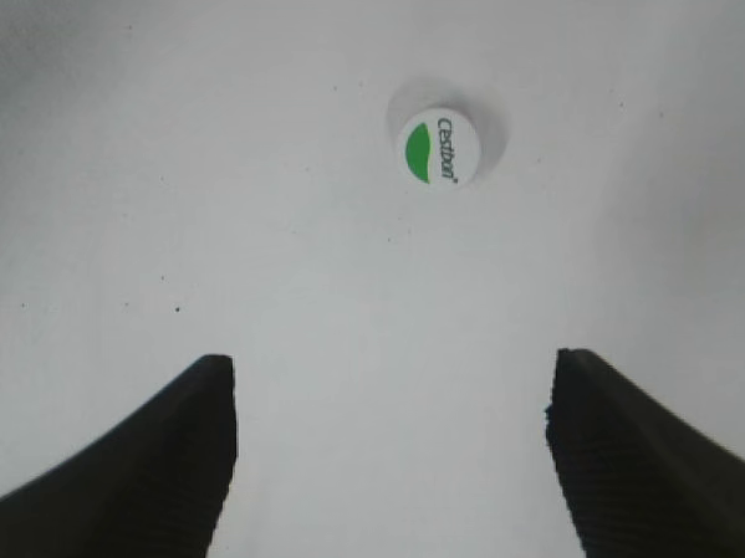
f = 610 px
- pre-approach TCP alignment for the white cap @ (438, 143): 1.7 cm right; 2.7 cm up
- fingertip plane to the white cap @ (438, 143): 10.5 cm
